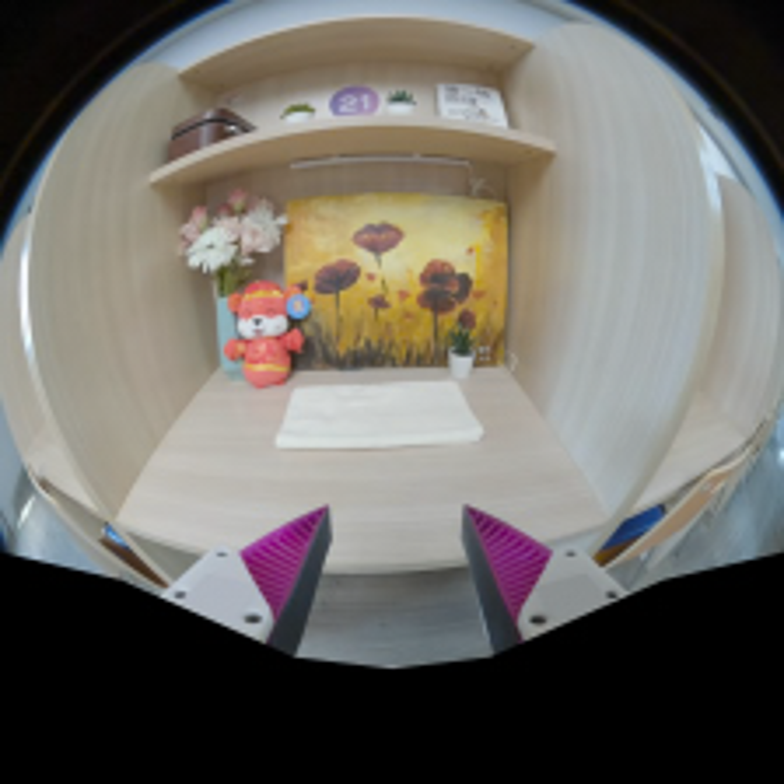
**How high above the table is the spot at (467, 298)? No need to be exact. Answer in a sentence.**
Its height is 16 centimeters.

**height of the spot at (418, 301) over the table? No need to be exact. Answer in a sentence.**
It's 15 centimeters up.

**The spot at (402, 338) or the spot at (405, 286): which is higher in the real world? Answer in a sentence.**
The spot at (405, 286) is higher.

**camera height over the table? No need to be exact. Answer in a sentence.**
It's 32 centimeters up.

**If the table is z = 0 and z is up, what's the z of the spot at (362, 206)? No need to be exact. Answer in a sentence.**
Its height is 36 centimeters.

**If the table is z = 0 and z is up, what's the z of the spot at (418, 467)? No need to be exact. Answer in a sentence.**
Its height is 0 centimeters.

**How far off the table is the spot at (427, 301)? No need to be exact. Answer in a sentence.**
Its height is 15 centimeters.

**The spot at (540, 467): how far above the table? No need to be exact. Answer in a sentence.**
It's 0 centimeters up.

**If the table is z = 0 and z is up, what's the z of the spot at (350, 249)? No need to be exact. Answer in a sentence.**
It's 26 centimeters up.

